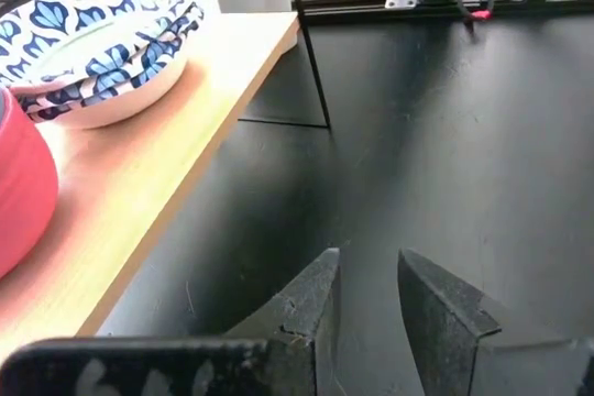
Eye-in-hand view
Prompt: Is the pink bowl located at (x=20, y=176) within a radius of 0.4 m around the gripper fingertips? Write 1 for yes and 0 for no.
Response: 1

